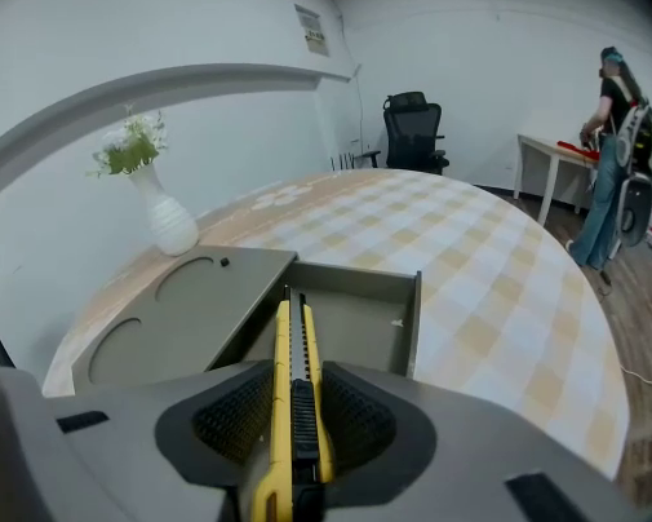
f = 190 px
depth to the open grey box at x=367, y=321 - 15.5 cm
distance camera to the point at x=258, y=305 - 13.9 cm
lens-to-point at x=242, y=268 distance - 17.7 cm
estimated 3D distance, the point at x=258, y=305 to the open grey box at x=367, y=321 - 8.8 cm
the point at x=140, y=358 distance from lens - 10.1 cm
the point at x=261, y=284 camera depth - 15.2 cm
